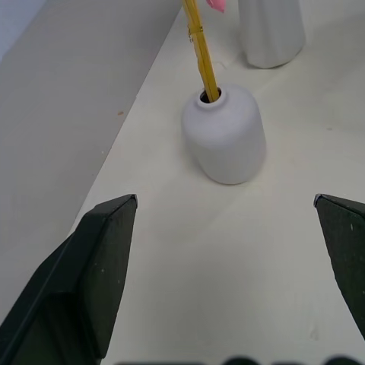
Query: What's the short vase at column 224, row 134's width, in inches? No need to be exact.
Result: About 3 in
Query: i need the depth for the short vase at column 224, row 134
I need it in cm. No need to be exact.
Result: About 24 cm
